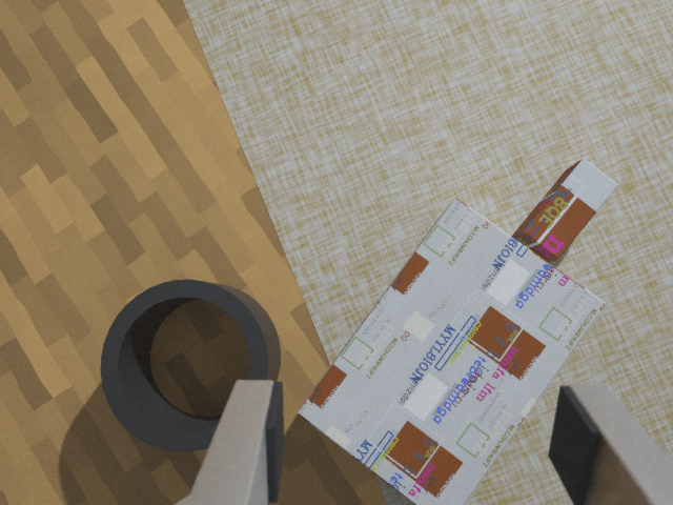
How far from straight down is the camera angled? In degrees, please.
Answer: 6
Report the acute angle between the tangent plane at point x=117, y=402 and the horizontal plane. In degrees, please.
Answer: 0
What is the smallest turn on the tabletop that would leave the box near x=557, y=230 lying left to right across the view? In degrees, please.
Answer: 50
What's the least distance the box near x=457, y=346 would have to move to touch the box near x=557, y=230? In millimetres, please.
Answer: 13
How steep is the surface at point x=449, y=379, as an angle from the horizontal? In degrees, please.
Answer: 0
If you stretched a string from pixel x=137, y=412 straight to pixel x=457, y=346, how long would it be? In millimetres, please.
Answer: 183
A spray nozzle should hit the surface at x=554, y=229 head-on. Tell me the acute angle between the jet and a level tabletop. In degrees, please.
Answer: 90
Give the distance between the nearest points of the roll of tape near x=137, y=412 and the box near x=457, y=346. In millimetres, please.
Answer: 22
